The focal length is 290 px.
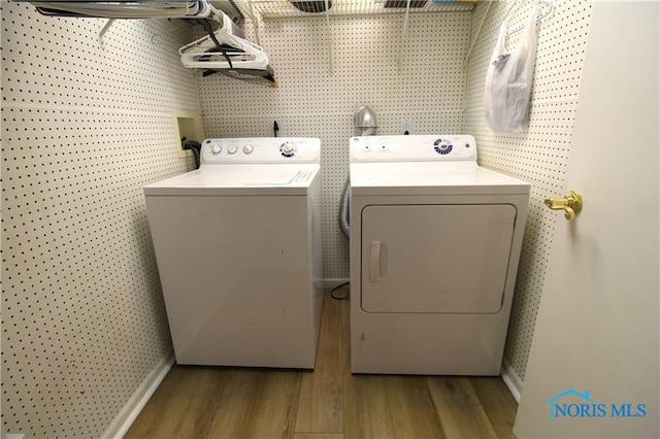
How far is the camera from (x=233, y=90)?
1.97m

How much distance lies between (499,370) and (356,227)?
1.05 metres

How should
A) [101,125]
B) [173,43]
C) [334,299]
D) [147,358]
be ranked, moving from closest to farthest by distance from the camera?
1. [101,125]
2. [147,358]
3. [173,43]
4. [334,299]

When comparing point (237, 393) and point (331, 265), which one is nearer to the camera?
point (237, 393)

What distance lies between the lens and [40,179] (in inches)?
33.9

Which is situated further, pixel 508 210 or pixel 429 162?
pixel 429 162

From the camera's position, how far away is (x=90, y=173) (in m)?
1.04

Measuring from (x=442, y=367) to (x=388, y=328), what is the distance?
1.18ft

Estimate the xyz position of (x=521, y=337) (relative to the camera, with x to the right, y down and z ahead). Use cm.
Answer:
(89, 55, 133)

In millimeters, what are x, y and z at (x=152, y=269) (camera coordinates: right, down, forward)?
(-884, 249, 1417)

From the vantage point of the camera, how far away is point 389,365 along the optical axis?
4.70ft

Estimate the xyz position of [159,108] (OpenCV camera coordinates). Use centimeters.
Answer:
(-89, -58, 148)

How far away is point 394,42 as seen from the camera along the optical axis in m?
1.84

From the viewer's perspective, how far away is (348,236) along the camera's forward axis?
2.05 metres

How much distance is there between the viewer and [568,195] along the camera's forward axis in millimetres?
801

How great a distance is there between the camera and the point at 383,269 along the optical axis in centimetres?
127

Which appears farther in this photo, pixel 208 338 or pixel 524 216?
pixel 208 338

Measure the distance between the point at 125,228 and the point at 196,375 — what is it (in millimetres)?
835

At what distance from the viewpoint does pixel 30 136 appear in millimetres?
830

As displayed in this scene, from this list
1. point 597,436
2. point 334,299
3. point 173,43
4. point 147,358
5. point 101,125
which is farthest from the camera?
point 334,299

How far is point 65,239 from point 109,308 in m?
0.35

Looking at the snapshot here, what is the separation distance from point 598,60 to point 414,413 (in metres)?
1.40

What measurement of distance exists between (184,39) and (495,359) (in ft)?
8.34
